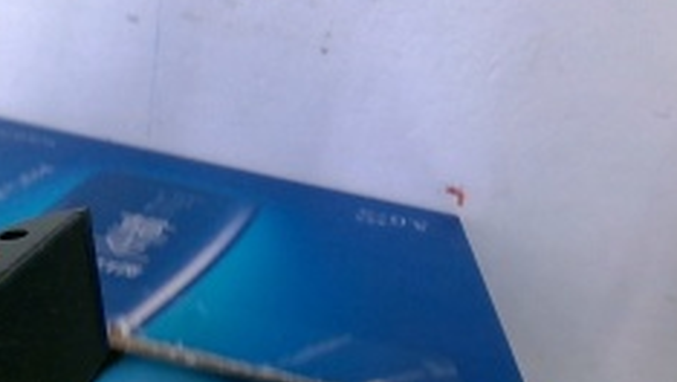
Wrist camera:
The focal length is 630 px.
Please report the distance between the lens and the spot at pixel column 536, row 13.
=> ~283 millimeters.
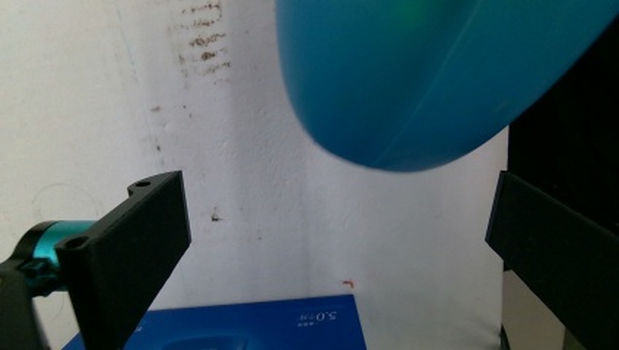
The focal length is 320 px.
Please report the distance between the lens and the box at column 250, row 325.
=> ~265 millimeters.
